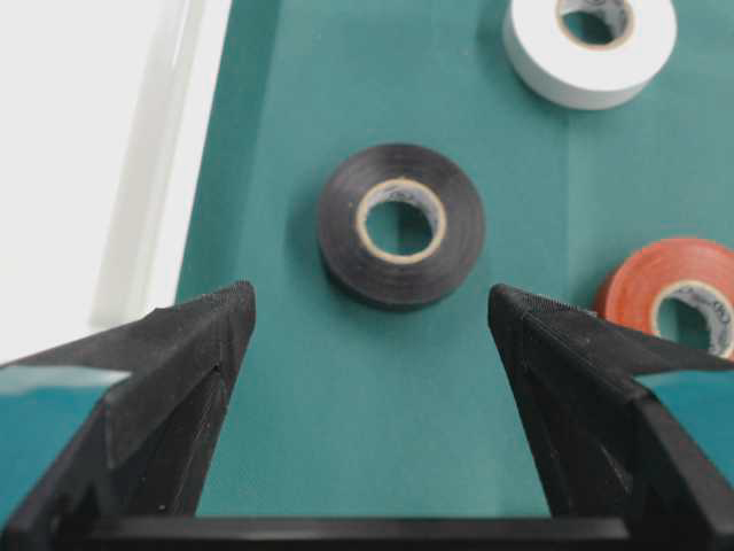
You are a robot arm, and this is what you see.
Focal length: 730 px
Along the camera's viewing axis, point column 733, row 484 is 0.080 meters out.
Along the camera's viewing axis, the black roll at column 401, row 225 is 0.318 meters out.
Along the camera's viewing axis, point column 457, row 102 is 0.336 meters out.
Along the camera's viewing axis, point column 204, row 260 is 0.307 meters out.
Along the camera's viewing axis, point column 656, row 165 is 0.334 meters out.
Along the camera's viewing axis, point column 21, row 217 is 0.307 meters out.
